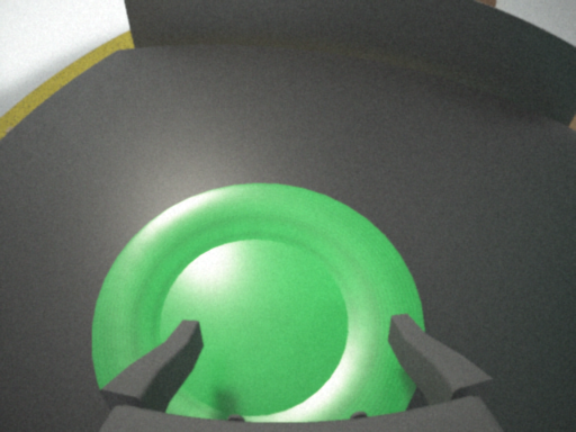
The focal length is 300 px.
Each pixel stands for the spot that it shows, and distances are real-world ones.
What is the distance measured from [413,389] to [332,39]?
55.0 centimetres

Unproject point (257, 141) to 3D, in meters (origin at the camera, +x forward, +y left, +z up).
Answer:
(0.280, 0.030, 0.073)

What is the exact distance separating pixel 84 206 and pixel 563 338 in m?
0.423

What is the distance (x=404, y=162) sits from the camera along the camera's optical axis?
262mm

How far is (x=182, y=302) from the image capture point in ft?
0.566

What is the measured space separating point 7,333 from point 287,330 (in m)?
0.225

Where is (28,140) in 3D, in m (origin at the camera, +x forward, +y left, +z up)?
(0.315, 0.391, 0.115)

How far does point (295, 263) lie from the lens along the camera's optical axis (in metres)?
0.191

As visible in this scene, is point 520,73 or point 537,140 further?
point 520,73

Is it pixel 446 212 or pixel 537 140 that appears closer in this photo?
pixel 446 212

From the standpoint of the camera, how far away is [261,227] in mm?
205

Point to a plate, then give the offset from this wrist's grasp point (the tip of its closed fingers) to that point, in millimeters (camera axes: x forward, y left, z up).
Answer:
[263, 306], offset (41, 18, 2)

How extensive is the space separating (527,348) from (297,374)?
0.536 ft

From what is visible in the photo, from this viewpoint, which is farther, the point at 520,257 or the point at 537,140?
the point at 537,140

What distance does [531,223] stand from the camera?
8.48 inches

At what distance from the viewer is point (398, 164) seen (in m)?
0.260

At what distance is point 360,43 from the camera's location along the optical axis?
0.470 metres

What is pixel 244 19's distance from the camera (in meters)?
0.493
